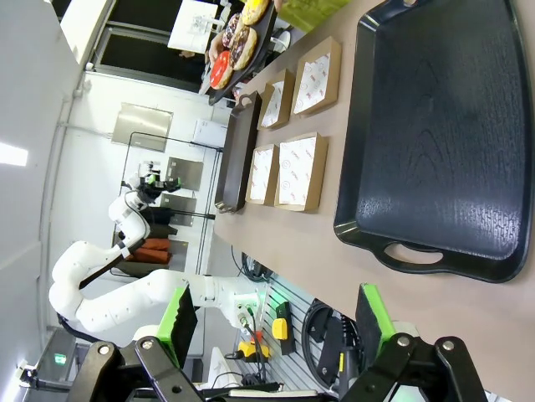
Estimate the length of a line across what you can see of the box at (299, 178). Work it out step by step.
Physical span: about 15.1 cm
Edge pixels: (297, 210), (304, 134)
Apparent span = sqrt((304 - 297)^2 + (210 - 134)^2) = 76 px
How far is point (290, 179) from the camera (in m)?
0.608
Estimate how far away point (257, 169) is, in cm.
80.1
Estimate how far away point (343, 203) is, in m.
0.439
